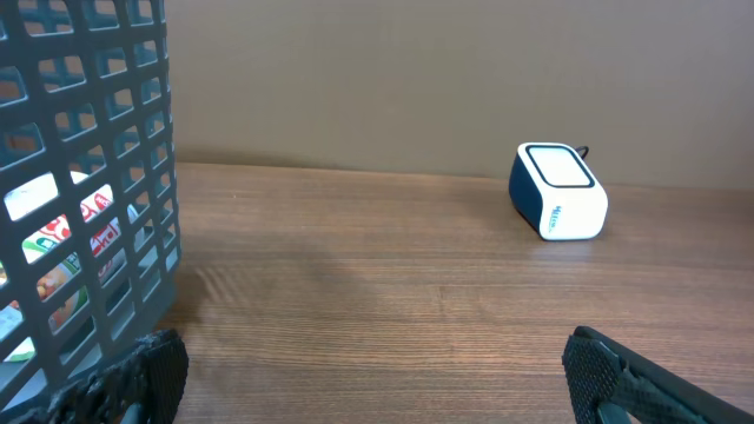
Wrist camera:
Tell the distance of the fingers tips to the red-and-white packet at (97,203). 20.2 cm.
